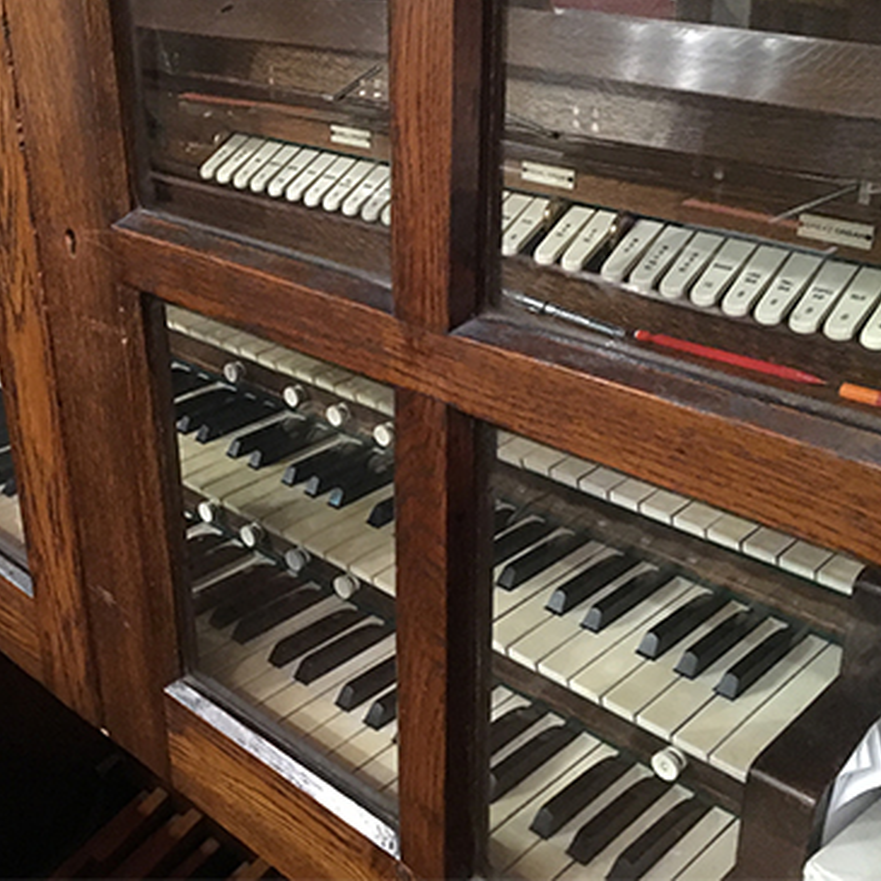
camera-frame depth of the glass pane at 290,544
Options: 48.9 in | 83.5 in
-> 48.9 in
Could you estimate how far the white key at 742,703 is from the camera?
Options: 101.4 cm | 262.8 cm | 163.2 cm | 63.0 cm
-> 101.4 cm
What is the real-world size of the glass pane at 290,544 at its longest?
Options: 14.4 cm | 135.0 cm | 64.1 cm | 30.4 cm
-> 30.4 cm
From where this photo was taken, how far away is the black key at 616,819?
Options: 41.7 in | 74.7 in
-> 41.7 in
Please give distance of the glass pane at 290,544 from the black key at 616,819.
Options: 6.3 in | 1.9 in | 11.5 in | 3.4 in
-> 11.5 in
